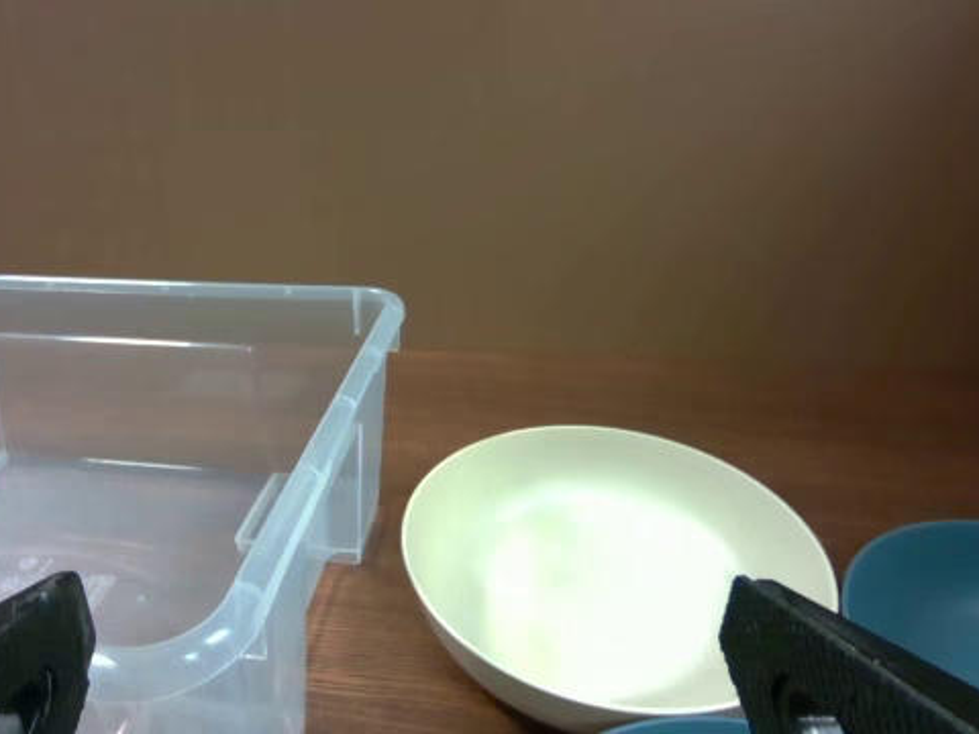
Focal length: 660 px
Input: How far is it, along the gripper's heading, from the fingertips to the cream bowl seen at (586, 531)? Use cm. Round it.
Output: That'd be 25 cm.
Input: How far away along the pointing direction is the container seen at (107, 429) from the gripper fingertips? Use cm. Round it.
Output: The container seen at (107, 429) is 32 cm ahead.
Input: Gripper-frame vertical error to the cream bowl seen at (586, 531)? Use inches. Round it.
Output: You'd move 7 in down.
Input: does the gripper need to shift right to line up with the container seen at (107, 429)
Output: no
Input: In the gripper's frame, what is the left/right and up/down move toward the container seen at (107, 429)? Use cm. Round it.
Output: You'd move 22 cm to the left and 16 cm down.
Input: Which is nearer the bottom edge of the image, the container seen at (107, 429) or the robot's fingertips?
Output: The robot's fingertips are closer to the bottom edge than the container seen at (107, 429).
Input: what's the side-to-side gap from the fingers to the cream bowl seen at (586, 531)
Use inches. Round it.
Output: From here, 4 in to the right.
